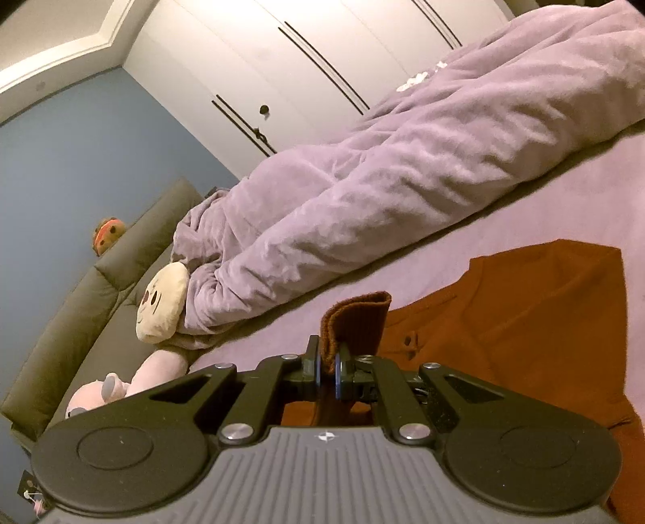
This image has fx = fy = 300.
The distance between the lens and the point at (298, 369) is 10.1 cm.
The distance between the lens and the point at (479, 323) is 27.2 cm.
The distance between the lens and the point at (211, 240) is 97.3 cm.
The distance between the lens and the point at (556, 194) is 29.0 cm.
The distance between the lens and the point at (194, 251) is 90.9 cm.
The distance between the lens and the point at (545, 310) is 21.1 cm.
